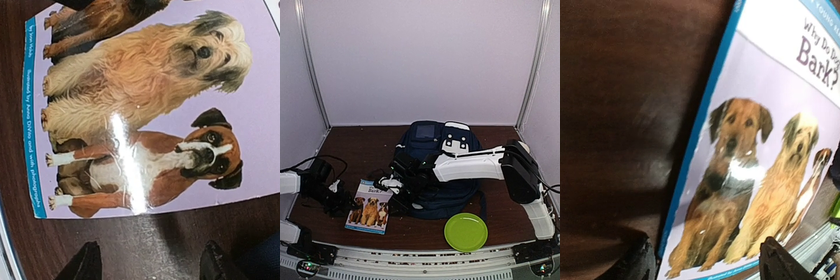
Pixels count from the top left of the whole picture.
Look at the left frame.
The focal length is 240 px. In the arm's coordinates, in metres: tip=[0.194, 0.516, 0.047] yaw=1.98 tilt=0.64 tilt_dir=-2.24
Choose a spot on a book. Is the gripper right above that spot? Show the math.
Book: at (185, 91)
Spot straight below the gripper: (168, 233)
Offset right in the picture ≈ 0.012 m
Offset up in the picture ≈ 0.075 m
Picture right, in the arm's axes = (cos(yaw), sin(yaw)) = (cos(1.98), sin(1.98)) = (-0.398, 0.917)
Picture up, in the arm's axes = (-sin(yaw), cos(yaw)) = (-0.917, -0.398)
Move = offset right × picture right + offset up × picture up = 0.012 × (-0.398, 0.917) + 0.075 × (-0.917, -0.398) = (-0.074, -0.019) m
Goal = tip + move = (0.194, 0.516) + (-0.074, -0.019) = (0.120, 0.497) m
Length of the move = √((-0.074)² + (-0.019)²) = 0.076 m
Lined up (within 0.02 m)? 0.076 ≥ 0.02, so no
